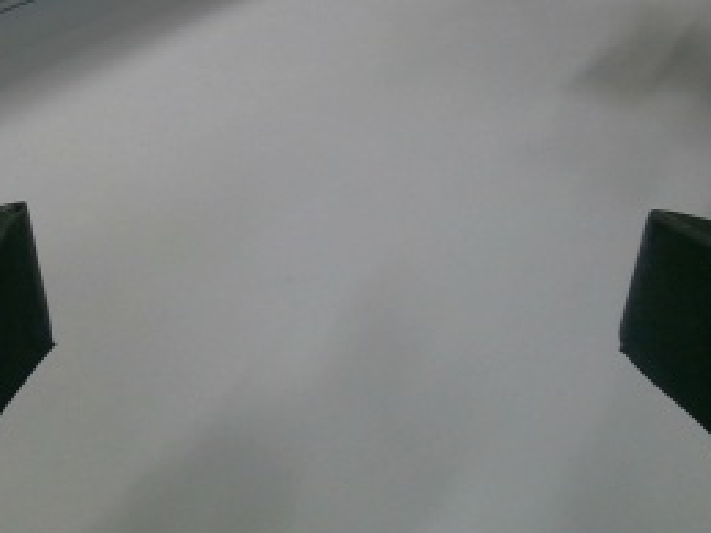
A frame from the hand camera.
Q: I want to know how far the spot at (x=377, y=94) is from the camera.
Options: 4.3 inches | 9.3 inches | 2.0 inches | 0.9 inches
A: 9.3 inches
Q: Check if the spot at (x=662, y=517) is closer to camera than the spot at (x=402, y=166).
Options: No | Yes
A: Yes
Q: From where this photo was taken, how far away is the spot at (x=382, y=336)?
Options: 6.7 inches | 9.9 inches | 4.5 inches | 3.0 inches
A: 6.7 inches
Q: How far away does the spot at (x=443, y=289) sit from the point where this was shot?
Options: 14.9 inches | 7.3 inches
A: 7.3 inches
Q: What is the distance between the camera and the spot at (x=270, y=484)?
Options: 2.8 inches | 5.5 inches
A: 5.5 inches
